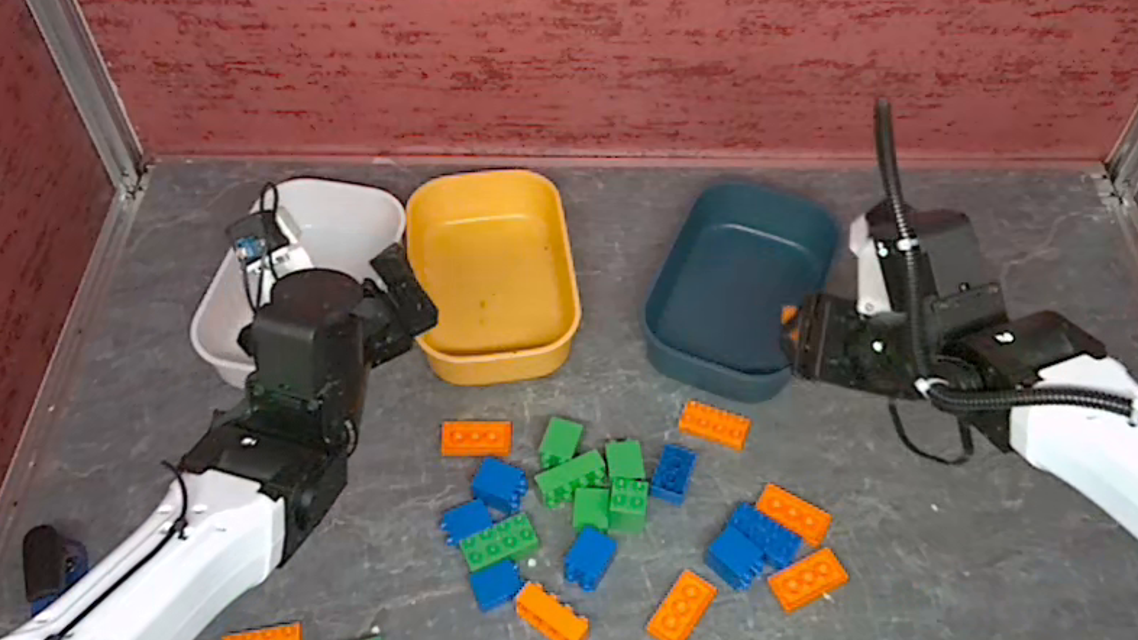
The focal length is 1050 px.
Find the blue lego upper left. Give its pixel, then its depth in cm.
(497, 482), 95.9 cm
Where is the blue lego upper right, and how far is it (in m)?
(678, 465), 0.976 m
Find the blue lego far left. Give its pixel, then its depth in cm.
(465, 520), 94.0 cm
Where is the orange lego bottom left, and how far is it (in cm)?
(548, 614), 87.2 cm
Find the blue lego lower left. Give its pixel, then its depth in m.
(491, 590), 0.909 m
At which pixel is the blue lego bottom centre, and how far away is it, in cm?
(588, 556), 93.1 cm
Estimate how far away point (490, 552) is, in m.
0.914
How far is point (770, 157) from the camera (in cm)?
127.0
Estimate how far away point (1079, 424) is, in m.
0.568
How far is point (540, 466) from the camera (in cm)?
97.6
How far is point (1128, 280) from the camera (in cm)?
115.9
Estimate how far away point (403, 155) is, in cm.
126.9
